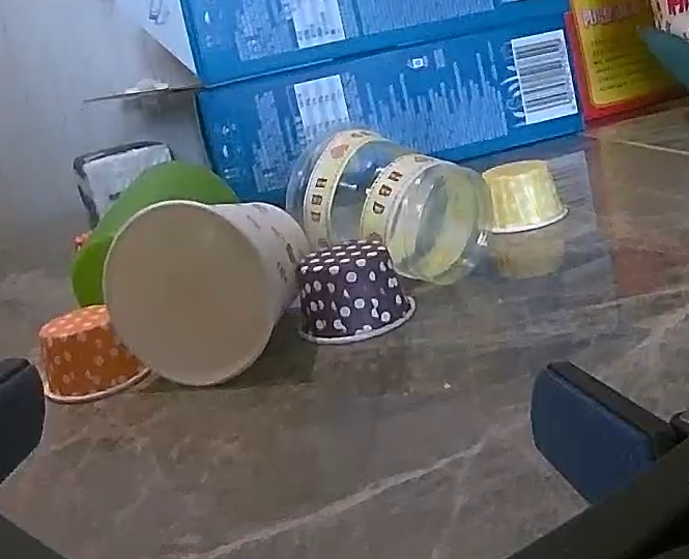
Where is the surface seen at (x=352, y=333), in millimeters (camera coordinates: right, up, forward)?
(3, -21, 296)

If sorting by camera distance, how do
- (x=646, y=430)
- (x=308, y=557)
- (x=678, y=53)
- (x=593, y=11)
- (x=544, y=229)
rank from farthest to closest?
(x=593, y=11), (x=678, y=53), (x=544, y=229), (x=308, y=557), (x=646, y=430)

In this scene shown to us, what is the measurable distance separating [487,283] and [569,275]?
36 mm

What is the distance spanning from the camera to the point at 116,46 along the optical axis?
2.510 ft

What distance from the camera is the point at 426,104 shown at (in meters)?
0.578

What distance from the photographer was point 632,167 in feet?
1.471

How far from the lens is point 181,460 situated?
23.0cm

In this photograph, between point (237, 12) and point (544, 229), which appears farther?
point (237, 12)

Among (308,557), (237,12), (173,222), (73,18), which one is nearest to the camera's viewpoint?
(308,557)

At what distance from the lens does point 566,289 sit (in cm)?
29.4

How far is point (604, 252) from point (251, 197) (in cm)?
32.4

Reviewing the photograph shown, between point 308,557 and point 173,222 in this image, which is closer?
point 308,557

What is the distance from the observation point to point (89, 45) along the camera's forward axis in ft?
2.493

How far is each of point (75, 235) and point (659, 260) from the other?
0.536m

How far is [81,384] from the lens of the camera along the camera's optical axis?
29.0 cm

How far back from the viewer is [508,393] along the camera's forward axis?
0.743 feet

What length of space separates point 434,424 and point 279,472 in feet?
0.152

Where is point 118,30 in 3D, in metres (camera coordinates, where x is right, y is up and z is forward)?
(-0.238, 0.261, 0.761)

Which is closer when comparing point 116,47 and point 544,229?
point 544,229

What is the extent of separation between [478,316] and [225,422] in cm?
10.3

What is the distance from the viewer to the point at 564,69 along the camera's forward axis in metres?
0.587

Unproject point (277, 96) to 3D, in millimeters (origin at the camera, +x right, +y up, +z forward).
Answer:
(-50, 135, 561)

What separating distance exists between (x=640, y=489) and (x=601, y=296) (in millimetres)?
210
